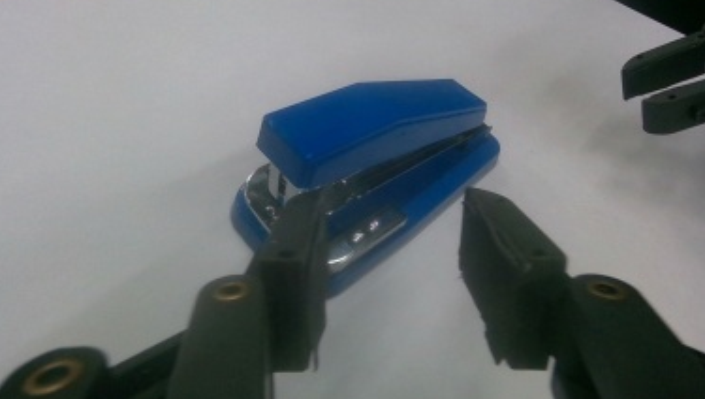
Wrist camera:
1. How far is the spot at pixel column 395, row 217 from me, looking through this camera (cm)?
The depth is 15.9 centimetres.
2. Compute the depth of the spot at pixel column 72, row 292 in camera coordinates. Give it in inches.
That's 5.2 inches.
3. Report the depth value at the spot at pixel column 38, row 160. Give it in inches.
Roughly 6.3 inches.
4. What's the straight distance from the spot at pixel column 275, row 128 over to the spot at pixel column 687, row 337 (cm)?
It's about 18.7 centimetres.
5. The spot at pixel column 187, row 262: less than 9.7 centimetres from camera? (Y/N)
N
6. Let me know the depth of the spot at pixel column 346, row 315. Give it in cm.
Roughly 14.6 centimetres from the viewpoint.
